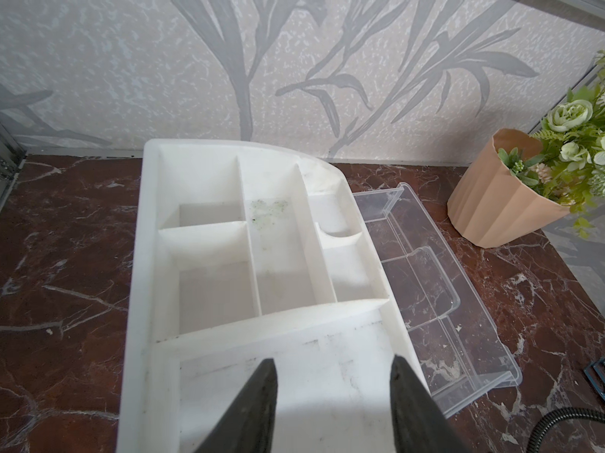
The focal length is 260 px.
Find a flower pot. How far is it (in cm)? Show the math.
Position in the image: (497, 210)
Edge pixels: (482, 150), (520, 236)
Span in the image = sqrt((520 - 482)**2 + (236 - 150)**2) = 94 px
True span ~ 18.3 cm
Distance = focal length * true span / span in the image = 260 * 18.3 / 94 = 50.6 cm
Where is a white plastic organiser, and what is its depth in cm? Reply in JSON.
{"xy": [285, 270], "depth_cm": 22.1}
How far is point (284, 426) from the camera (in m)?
0.166
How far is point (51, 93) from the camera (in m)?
0.402
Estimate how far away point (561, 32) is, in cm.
53.9
